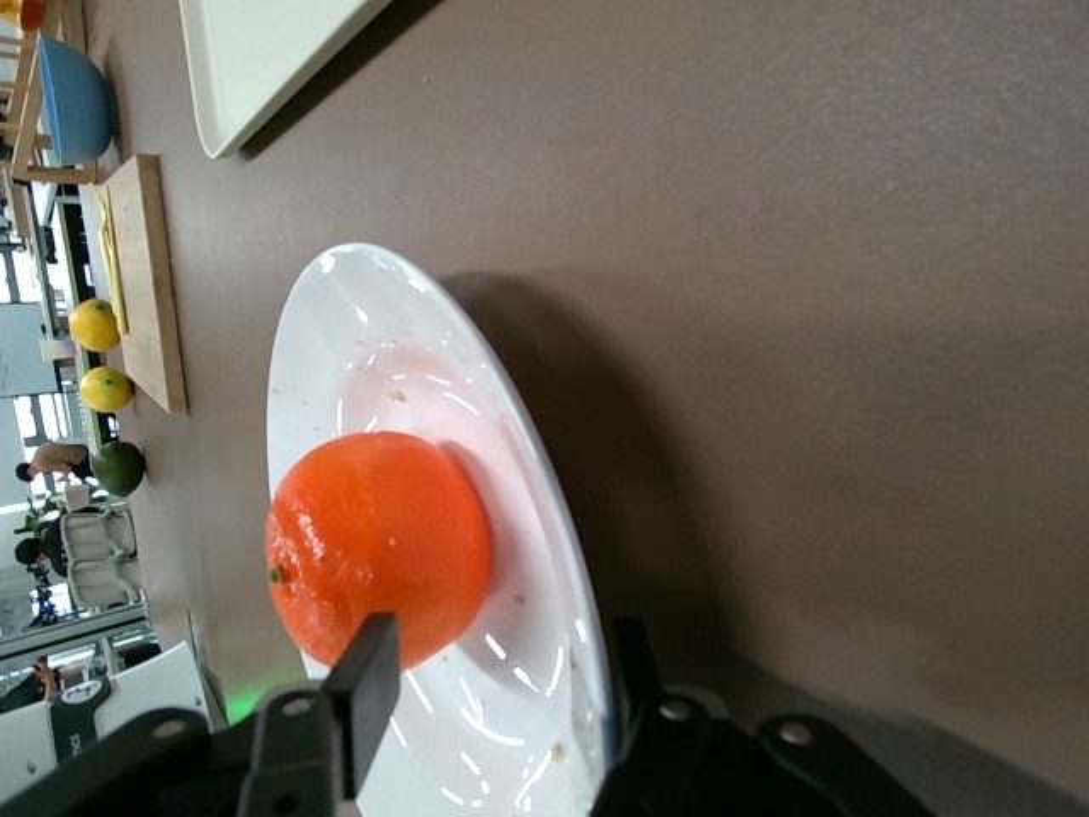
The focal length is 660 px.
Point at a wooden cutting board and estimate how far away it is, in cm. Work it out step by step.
Position in the image: (148, 344)
Endpoints: (129, 161), (157, 403)
Apparent size = √((157 − 129)² + (403 − 161)²) = 244 px
True size ≈ 23.6 cm
Distance from the camera = focal length × true size ÷ apparent size = 660 × 23.6 ÷ 244 = 63.8 cm
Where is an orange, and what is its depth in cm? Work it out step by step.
Position in the image: (376, 528)
Endpoints: (266, 550), (489, 550)
Apparent size = 489 − 266 = 223 px
True size ≈ 6.5 cm
Distance from the camera = focal length × true size ÷ apparent size = 660 × 6.5 ÷ 223 = 19.2 cm
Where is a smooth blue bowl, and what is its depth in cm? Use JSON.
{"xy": [80, 111], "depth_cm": 71.4}
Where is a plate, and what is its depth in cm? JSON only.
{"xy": [501, 724], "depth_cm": 22.0}
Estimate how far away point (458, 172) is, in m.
0.207
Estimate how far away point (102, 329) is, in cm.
90.3
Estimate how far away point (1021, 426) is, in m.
0.098
